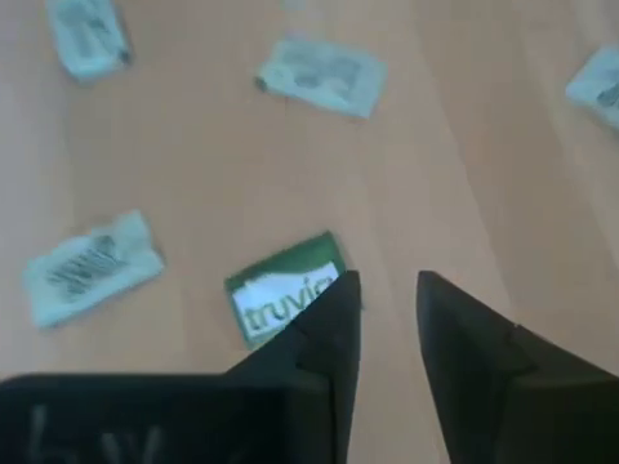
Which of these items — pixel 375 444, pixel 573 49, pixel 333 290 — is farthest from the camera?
pixel 573 49

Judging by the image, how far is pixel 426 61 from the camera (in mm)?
208

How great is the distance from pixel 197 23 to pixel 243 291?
0.496ft

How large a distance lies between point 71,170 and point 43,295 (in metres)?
0.063

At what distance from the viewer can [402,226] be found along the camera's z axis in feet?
0.618

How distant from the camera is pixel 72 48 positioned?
240mm

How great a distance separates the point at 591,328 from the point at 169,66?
240 millimetres

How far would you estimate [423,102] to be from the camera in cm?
20.2

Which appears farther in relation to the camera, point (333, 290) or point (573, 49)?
point (573, 49)

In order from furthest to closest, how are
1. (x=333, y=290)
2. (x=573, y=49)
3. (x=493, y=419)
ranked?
(x=573, y=49) → (x=333, y=290) → (x=493, y=419)

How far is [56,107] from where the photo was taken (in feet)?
0.763

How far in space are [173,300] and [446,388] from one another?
144 millimetres

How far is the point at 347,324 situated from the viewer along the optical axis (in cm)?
7.6

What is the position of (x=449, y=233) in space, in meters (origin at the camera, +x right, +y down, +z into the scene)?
(0.063, 0.001, 0.184)

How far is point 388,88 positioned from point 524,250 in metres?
0.102

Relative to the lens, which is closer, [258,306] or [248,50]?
[258,306]

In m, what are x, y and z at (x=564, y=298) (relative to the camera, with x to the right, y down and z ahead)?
(0.109, 0.028, 0.170)

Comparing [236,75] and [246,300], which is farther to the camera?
[236,75]

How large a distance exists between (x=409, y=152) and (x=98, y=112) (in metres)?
0.163

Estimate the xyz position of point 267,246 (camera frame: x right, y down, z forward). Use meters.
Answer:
(-0.019, 0.007, 0.195)

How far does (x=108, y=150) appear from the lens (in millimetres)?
221

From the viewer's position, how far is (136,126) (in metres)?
0.222

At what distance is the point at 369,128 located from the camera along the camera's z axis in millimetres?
203
